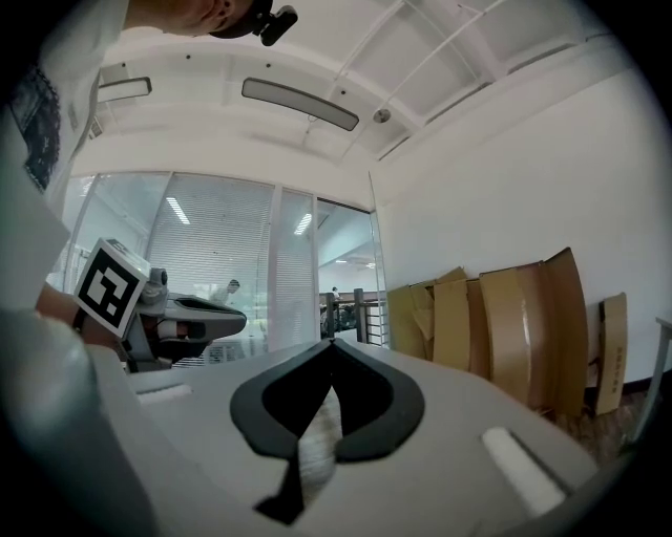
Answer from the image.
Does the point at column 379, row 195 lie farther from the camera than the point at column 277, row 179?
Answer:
Yes
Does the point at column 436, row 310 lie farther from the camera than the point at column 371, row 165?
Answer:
No
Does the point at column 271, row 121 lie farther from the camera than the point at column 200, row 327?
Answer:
Yes
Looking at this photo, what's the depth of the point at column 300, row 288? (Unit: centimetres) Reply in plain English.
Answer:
The z-distance from the camera to the point at column 300, row 288 is 144 cm.
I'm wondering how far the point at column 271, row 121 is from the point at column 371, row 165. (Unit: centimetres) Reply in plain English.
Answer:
The distance separating the point at column 371, row 165 and the point at column 271, row 121 is roughly 168 cm.
